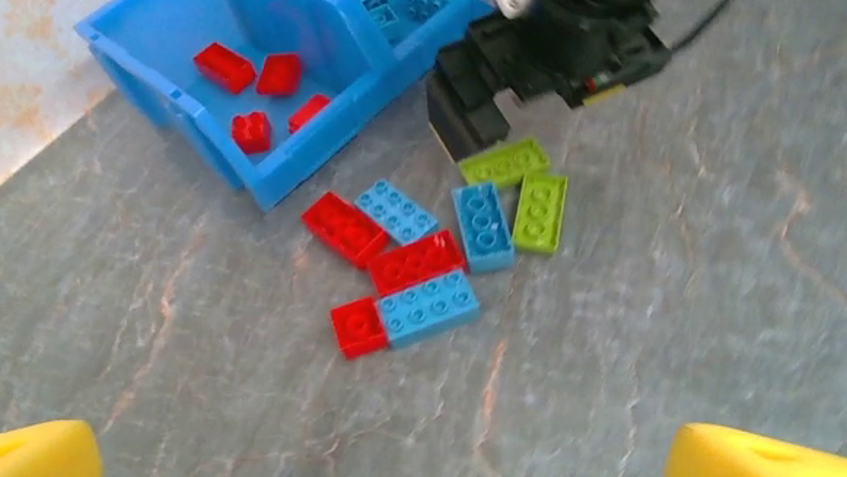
> Give me the range from the camera to the red lego at x=346, y=231.
A) 0.434 m B) 0.700 m
A
> Looking at the light blue brick at x=440, y=304, how wide is it?
A) 0.054 m B) 0.035 m C) 0.023 m
B
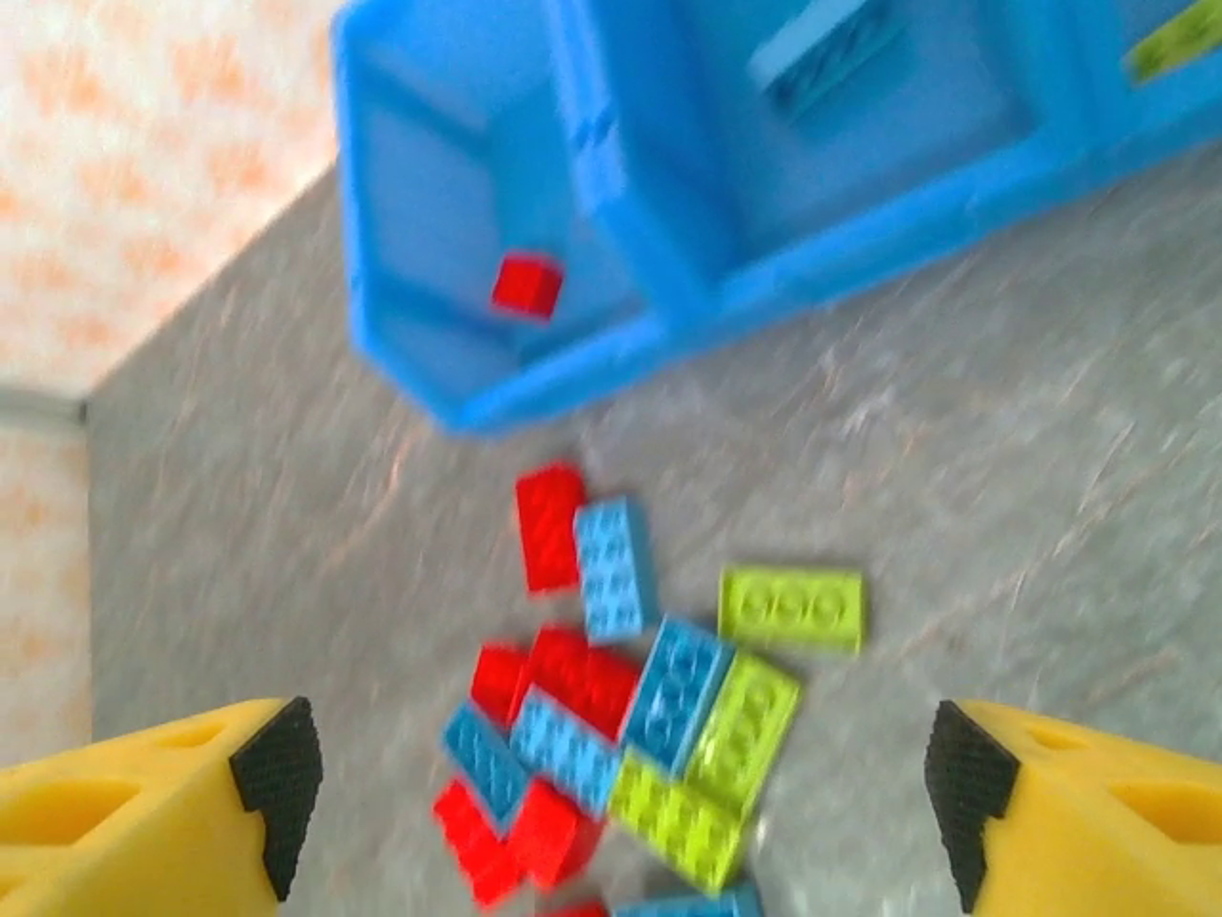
> Give me the range from the camera to the light blue studded brick at x=690, y=660.
A) 0.338 m B) 0.545 m
A
> Looking at the light blue studded brick at x=690, y=660, how wide is it?
A) 0.035 m B) 0.020 m C) 0.006 m D) 0.011 m
A
